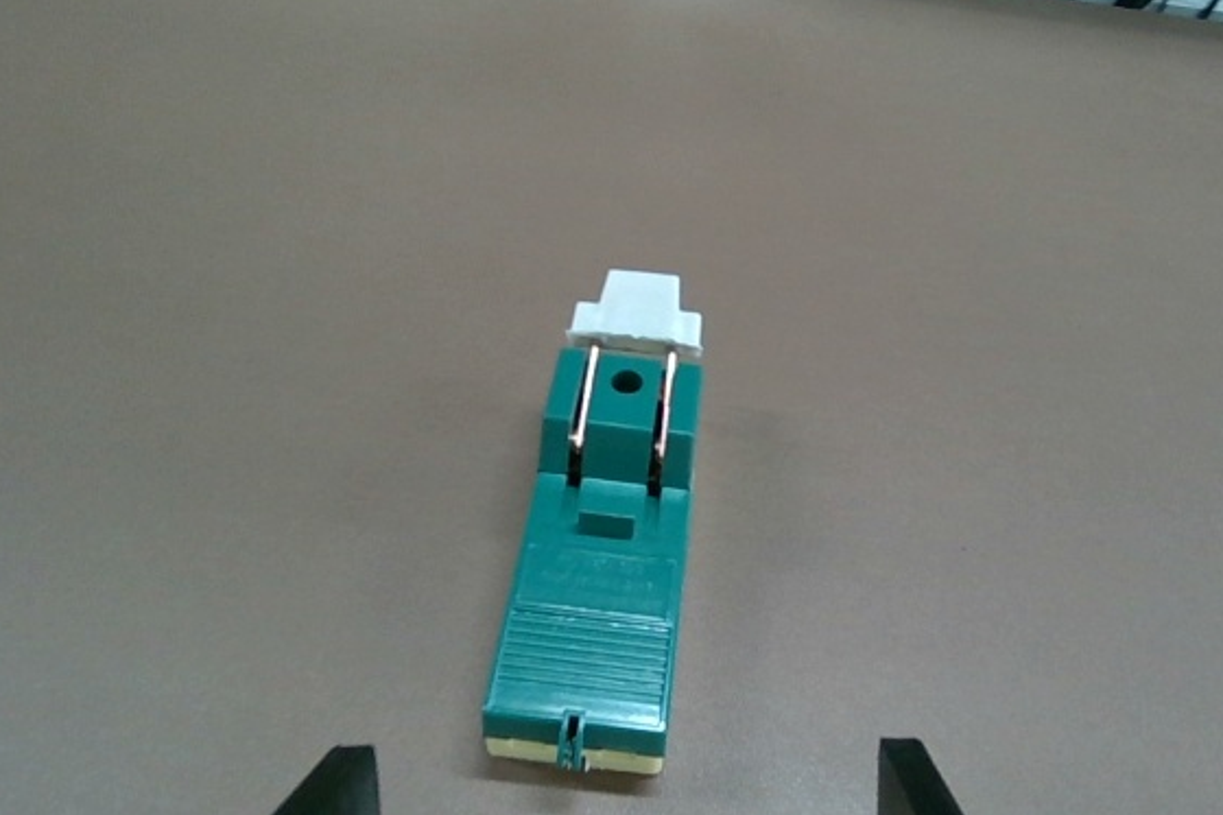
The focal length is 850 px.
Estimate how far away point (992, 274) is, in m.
0.353
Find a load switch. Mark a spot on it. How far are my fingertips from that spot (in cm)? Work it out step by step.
Where the fingertips would meet: at (632, 760), depth ≈ 16.4 cm
Load switch: at (603, 540), depth ≈ 21.9 cm
Ahead = object depth − fingertip depth = 21.9 − 16.4 = 5.5 cm
Right of the fingertips ≈ -1.1 cm
Down from the fingertips ≈ -3.6 cm
Distance = √(ahead² + right² + down²) = √(5.5² + (-1.1)² + (-3.6)²) = 6.7 cm
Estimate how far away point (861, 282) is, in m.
0.341
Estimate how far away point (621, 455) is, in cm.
22.6
